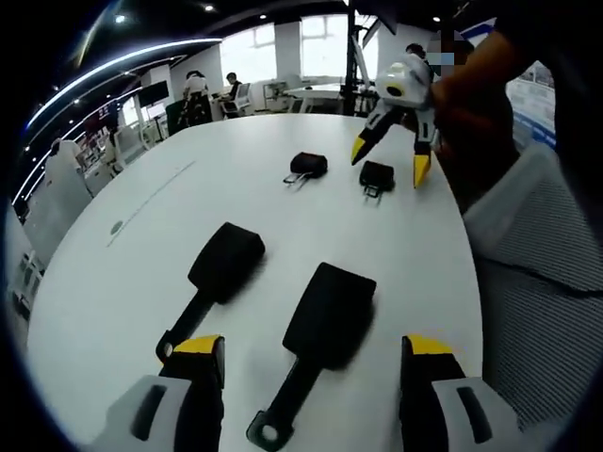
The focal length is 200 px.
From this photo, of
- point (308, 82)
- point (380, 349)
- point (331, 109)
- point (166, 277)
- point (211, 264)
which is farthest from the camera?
point (308, 82)

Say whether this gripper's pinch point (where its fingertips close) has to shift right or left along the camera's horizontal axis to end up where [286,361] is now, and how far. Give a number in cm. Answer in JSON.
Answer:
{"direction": "left", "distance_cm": 2.2}

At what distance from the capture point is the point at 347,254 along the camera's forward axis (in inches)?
7.80

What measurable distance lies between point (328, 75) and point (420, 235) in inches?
183.51

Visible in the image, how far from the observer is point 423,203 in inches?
9.94

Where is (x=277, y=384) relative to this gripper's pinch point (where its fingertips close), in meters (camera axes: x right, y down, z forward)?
(-0.029, 0.047, 0.004)

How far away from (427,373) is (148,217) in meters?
0.406

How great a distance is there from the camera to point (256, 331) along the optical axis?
14.8cm

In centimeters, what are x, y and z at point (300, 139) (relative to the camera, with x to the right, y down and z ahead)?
(-2.7, -23.9, 42.2)

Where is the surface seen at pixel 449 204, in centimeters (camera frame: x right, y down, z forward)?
(21.4, -5.8, 25.2)

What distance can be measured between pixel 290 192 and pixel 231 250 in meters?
0.137

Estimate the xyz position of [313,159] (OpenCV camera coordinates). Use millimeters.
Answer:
(3, -127, 290)

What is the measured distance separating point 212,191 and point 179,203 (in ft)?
0.209

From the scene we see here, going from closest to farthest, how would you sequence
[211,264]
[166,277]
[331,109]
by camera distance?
[211,264], [166,277], [331,109]

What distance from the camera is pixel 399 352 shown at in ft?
0.430

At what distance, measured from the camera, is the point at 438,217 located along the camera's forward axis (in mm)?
233

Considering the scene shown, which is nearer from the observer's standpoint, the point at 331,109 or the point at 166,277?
the point at 166,277

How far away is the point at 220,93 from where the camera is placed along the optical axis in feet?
10.176

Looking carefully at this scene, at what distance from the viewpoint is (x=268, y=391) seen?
0.116 metres

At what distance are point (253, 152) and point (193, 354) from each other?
40.6cm

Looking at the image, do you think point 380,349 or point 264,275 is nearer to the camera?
point 380,349

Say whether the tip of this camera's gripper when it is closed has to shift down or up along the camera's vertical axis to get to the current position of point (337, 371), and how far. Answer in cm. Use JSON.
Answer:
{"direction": "down", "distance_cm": 3.8}

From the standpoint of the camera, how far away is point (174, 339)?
5.23 inches

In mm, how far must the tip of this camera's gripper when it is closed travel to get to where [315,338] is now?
7

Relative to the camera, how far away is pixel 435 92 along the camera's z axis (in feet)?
0.629

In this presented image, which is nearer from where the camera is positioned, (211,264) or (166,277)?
(211,264)

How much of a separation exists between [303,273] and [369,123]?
9.93 inches
